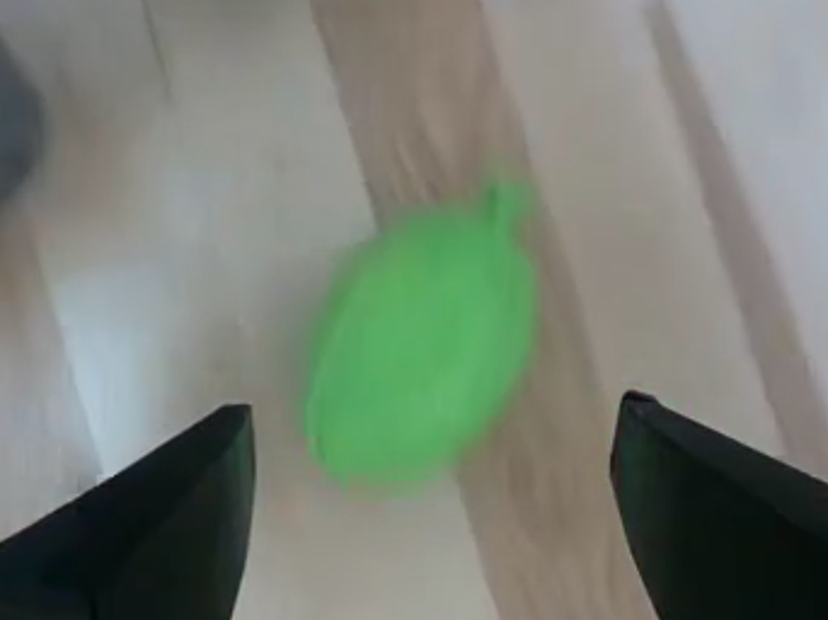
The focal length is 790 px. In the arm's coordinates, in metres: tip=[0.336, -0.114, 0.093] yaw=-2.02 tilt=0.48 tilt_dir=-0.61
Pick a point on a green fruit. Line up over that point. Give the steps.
Green fruit: pixel (420, 335)
Going straight down, the gripper lands at: (386, 423)
Error right in the image: about 0.006 m
Error up in the image: about 0.018 m
Image right, in the arm's axes = (cos(yaw), sin(yaw)) = (cos(-2.02), sin(-2.02)) = (-0.434, -0.901)
Image up, in the arm's axes = (-sin(yaw), cos(yaw)) = (0.901, -0.434)
Move = error right * image right + error up * image up = 0.006 * (-0.434, -0.901) + 0.018 * (0.901, -0.434) = (0.014, -0.013) m
Target = tip + move = (0.336, -0.114) + (0.014, -0.013) = (0.350, -0.127) m
Length of the move = sqrt(0.014^2 + (-0.013)^2) = 0.019 m
Lined up before moving (within 0.02 m)? 0.019 < 0.02, so yes
